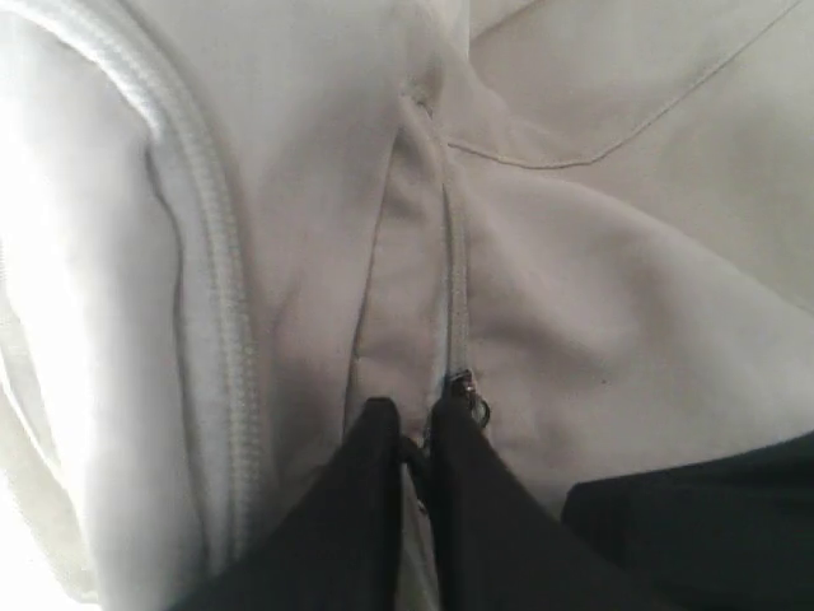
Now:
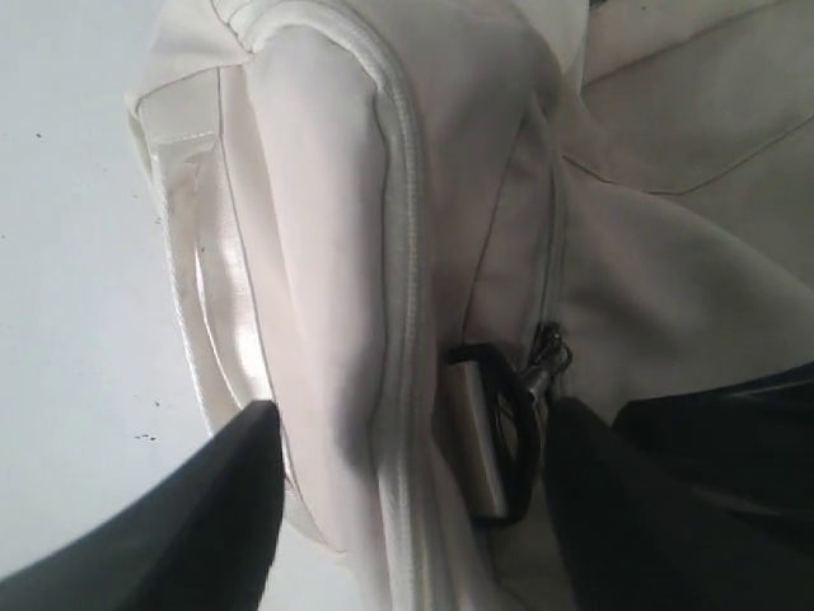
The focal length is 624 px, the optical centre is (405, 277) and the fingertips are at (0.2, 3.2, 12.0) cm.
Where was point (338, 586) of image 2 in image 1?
out of view
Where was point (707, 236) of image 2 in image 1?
[627, 226]
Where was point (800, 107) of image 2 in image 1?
[719, 43]
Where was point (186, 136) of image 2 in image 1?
out of view
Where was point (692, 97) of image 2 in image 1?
[595, 43]
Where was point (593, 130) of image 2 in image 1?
[487, 105]
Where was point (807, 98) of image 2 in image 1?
[726, 32]
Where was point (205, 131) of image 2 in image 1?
out of view
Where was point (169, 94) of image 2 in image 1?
out of view
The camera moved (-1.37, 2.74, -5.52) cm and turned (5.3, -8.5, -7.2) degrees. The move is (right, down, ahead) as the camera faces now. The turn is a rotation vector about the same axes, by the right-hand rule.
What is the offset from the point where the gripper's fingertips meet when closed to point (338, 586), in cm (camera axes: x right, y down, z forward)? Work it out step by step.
In image 1: out of view, so can't triangulate
Depth by eye ≈ 27.5 cm
Right of the camera ≈ -2.9 cm
Down from the camera ≈ 13.4 cm
Offset = (right, down, depth) - fingertips = (-2.9, 13.4, 27.5) - (0.2, 3.2, 12.0) = (-3.1, 10.2, 15.5) cm
Between the fingers? no
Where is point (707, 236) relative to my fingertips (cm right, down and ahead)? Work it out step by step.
In image 1: (627, 226)
Lens distortion: small
With the camera's turn undone = (627, 226) rotated by (-5.3, 8.5, 7.2) degrees = (739, 318)
Disparity in y = 318 - 236 = 82 px
Pixels from centre = 318 - 277 = 41 px
Depth = (focal length × move down - pixels from centre × move ahead) / disparity = (624 × 2.74 - 41 × (-5.52)) / 82 = (1709.76 - (-226.32)) / 82 = 1936.08 / 82 = 23.6 cm
Right of the camera = (x - centre x) × depth / focal length = (707 - 405) × 23.6 / 624 = 11.4 cm
Down from the camera = (y - centre y) × depth / focal length = (236 - 277) × 23.6 / 624 = -1.6 cm
Offset = (right, down, depth) - fingertips = (11.4, -1.6, 23.6) - (0.2, 3.2, 12.0) = (11.2, -4.8, 11.6) cm
Between the fingers? no
